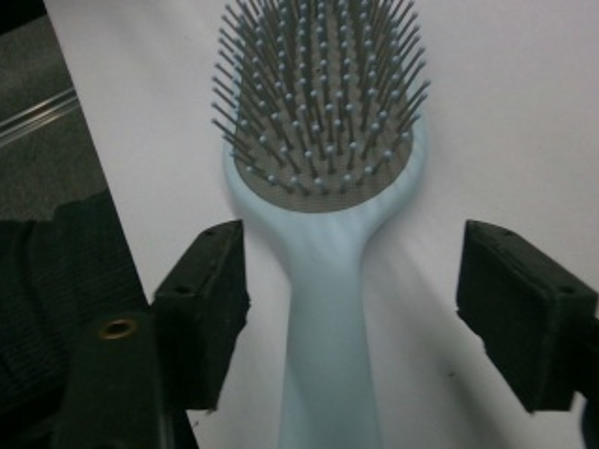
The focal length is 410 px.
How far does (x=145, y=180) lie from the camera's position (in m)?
0.166

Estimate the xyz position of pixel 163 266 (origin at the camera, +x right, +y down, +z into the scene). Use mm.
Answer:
(-48, 15, 148)

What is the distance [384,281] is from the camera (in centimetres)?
13.1

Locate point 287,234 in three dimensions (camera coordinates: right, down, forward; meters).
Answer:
(-0.003, 0.003, 0.117)

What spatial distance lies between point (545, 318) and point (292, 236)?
0.221ft

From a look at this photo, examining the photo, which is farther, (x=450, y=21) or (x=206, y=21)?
(x=206, y=21)

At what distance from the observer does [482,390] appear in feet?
0.371

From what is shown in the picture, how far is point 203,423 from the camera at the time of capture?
0.398 feet

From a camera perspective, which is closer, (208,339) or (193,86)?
(208,339)

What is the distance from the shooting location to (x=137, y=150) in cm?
17.4

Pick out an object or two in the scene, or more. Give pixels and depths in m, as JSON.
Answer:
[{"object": "hairbrush", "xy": [324, 188], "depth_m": 0.133}]

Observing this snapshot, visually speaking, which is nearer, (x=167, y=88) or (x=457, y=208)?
(x=457, y=208)

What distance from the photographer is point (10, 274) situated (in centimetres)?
27.1

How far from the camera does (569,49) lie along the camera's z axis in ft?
0.527

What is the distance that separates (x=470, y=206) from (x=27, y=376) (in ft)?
0.867

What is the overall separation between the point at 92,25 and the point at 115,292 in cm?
15.6

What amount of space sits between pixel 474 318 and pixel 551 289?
25 millimetres

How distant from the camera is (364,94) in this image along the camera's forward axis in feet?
0.426
